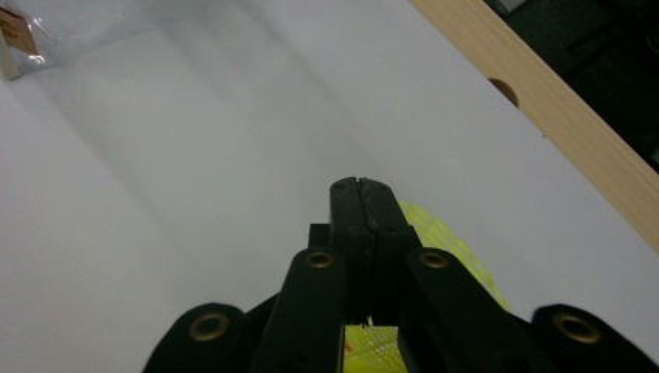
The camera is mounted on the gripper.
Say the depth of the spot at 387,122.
0.292 meters
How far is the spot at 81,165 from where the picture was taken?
0.246 meters
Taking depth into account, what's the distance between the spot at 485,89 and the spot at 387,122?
0.104 meters
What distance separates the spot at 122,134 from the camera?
0.256 meters
